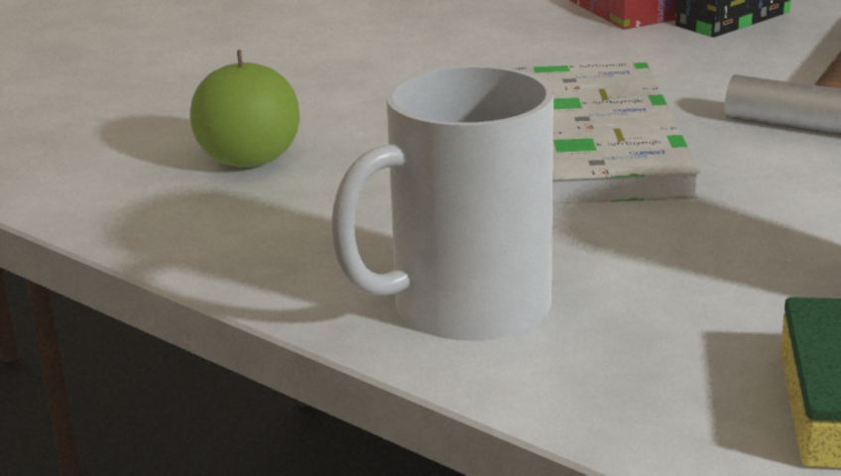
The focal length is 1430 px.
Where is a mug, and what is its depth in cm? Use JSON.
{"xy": [461, 202], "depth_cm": 62.1}
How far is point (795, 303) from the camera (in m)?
0.61
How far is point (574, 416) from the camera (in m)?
0.59
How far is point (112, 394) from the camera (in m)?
2.31
